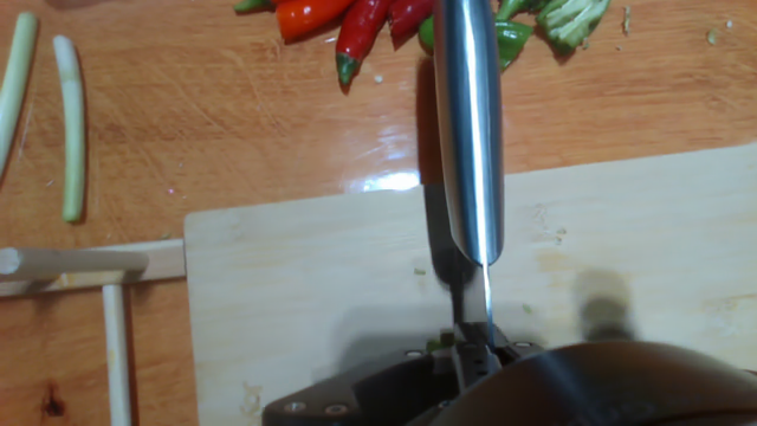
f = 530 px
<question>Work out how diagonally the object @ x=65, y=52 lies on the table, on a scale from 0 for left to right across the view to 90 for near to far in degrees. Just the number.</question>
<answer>83</answer>
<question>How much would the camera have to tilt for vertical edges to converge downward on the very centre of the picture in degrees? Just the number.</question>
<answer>6</answer>
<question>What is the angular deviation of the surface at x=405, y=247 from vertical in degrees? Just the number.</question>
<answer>89</answer>
